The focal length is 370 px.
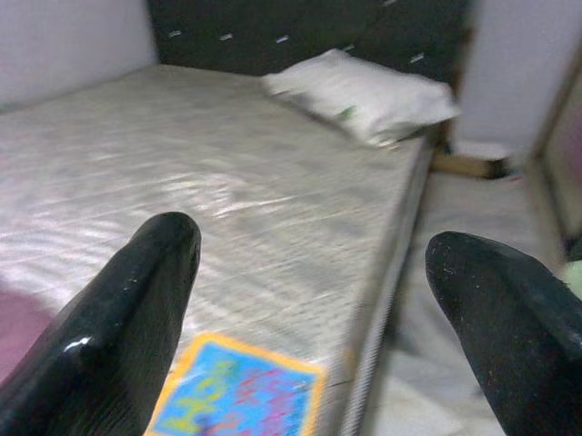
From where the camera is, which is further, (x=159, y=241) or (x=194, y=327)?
(x=194, y=327)

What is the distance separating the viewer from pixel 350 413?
51.5 cm

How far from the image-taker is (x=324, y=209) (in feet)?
2.675

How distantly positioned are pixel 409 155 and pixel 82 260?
84.4cm

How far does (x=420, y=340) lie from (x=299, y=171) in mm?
579

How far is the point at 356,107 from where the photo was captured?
1.094 metres

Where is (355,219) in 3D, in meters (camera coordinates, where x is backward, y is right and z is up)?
(-0.787, 0.133, -0.003)

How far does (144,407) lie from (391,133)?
108.9 cm

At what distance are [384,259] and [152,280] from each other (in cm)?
66.8

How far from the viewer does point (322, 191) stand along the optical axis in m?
0.874

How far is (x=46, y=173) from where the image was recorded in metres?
0.932

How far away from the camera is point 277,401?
453 mm

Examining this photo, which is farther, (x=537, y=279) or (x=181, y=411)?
(x=181, y=411)

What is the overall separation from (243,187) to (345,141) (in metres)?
0.395

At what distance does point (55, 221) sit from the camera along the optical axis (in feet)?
2.510

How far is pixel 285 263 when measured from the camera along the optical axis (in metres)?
0.672

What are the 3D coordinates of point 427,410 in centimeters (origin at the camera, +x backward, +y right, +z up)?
(-86.3, 31.9, -45.5)

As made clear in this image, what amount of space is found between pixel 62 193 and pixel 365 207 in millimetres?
701

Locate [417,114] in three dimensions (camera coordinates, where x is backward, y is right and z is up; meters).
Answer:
(-1.076, 0.367, 0.303)

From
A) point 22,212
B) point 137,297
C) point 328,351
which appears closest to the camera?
point 137,297

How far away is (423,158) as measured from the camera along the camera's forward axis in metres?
1.073

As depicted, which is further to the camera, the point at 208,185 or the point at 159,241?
the point at 208,185

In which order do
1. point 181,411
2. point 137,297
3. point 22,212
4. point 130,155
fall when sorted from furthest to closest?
point 130,155, point 22,212, point 181,411, point 137,297
